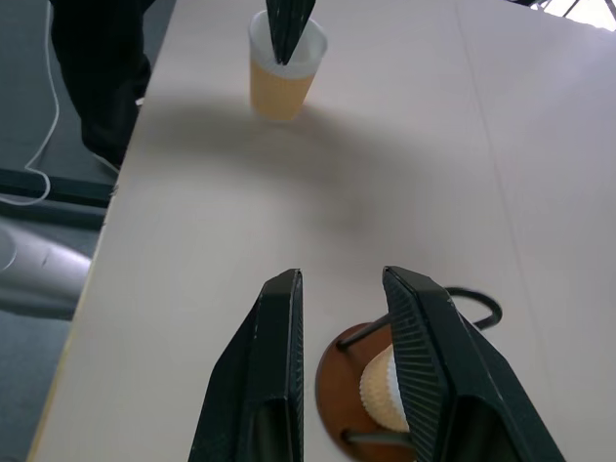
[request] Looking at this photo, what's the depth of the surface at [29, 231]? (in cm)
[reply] 41.3 cm.
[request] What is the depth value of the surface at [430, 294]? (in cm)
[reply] 7.9 cm.
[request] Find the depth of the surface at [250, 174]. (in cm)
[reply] 36.3 cm.
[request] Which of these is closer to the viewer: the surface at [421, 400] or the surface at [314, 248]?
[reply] The surface at [421, 400].
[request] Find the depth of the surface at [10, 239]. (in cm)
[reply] 38.6 cm.
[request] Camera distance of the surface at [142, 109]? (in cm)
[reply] 36.6 cm.
